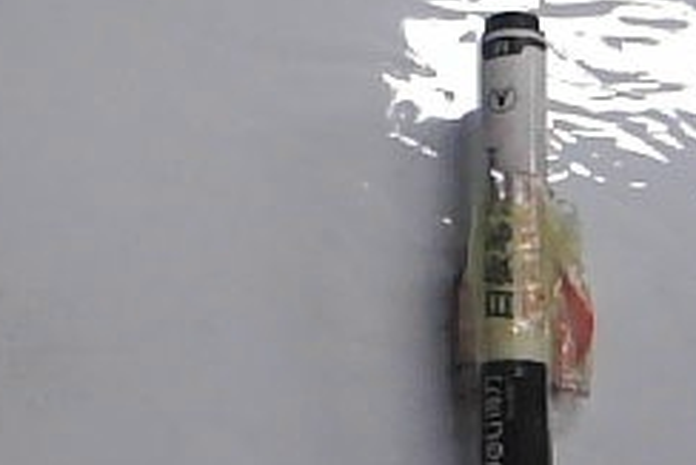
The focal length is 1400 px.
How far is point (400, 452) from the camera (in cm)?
30.4
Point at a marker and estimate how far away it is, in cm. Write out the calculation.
Location: (509, 255)
Edges: (474, 333), (551, 333)
Size in the image = 551 − 474 = 77 px
True size ≈ 1.6 cm
Distance from the camera = focal length × true size / size in the image = 1400 × 1.6 / 77 = 29.1 cm
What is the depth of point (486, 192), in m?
0.30
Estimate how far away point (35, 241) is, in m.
0.32
